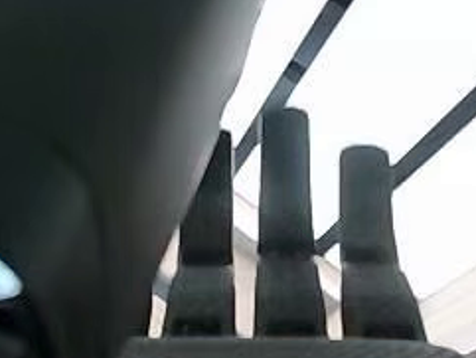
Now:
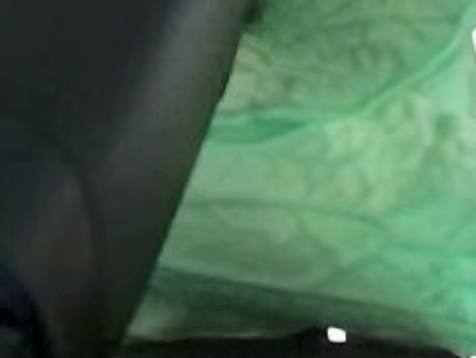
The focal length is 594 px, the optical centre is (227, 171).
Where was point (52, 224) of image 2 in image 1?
on the gripper
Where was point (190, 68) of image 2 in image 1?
moved
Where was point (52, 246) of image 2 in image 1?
on the gripper
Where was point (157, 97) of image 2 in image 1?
moved
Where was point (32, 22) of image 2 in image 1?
on the gripper
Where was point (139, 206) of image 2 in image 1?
on the gripper
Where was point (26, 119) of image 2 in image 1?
on the gripper
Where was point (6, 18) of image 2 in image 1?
on the gripper
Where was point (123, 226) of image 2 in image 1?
on the gripper
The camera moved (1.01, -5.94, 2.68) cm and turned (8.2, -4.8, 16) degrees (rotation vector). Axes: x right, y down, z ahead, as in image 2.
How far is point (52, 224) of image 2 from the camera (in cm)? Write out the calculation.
Same point in image 1: it moves with the camera, so can't triangulate
Estimated depth ≈ 5.4 cm
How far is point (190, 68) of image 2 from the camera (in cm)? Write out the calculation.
Same point in image 1: it moved, so can't triangulate
Estimated depth ≈ 7.0 cm
